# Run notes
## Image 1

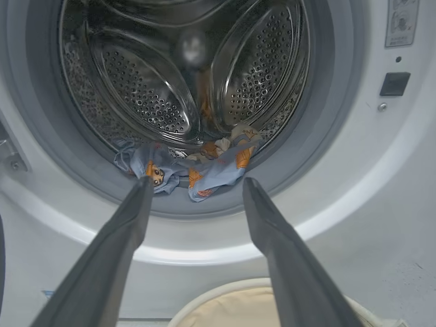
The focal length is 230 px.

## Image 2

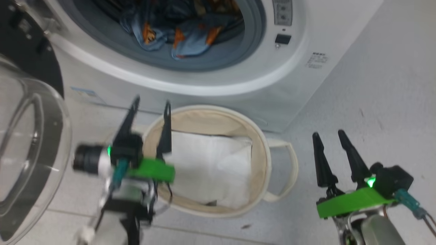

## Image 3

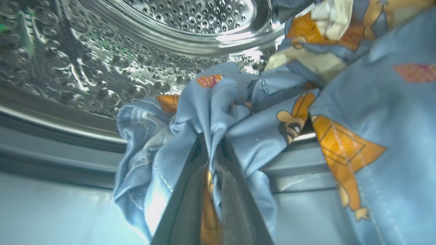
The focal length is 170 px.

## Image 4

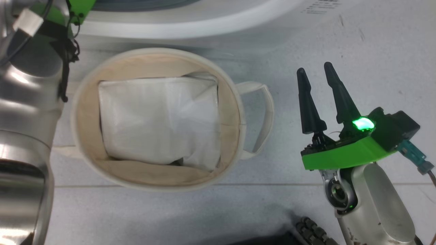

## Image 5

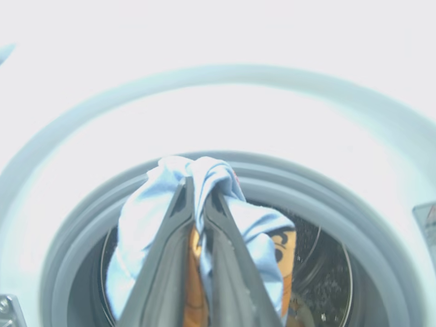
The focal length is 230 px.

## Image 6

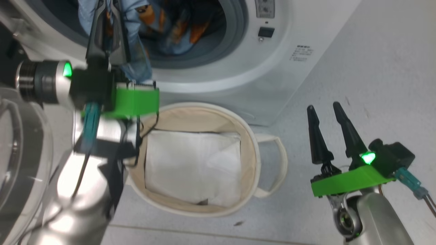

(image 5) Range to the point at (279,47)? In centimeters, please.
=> 14.6 cm
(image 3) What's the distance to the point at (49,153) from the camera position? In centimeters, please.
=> 11.1 cm
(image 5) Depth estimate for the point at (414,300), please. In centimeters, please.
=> 17.1 cm
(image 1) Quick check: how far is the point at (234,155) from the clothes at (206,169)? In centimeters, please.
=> 4.9 cm
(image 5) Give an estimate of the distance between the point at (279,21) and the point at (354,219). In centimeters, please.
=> 14.5 cm
